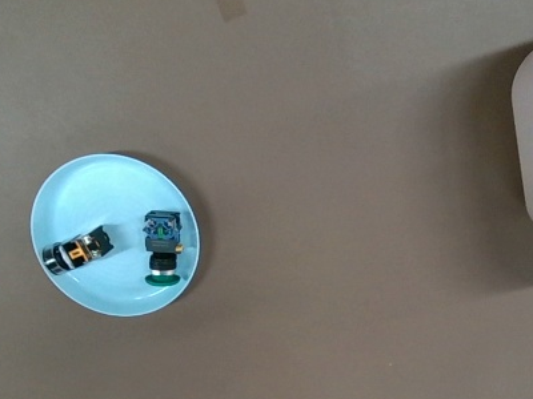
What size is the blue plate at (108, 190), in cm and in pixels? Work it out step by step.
Real span ≈ 18.5 cm
Opposite edges: (31, 235), (197, 235)
Span in pixels = 197 - 31 = 166 px
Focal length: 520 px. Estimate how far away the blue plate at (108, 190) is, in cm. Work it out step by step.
Distance from the camera = focal length * real span / span in pixels = 520 * 18.5 / 166 = 58.0 cm
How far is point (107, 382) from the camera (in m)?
0.65
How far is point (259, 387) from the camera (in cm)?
64.8
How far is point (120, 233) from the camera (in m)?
0.58
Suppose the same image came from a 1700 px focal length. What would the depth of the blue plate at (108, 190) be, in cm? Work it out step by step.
Distance from the camera = focal length * real span / span in pixels = 1700 * 18.5 / 166 = 189.5 cm
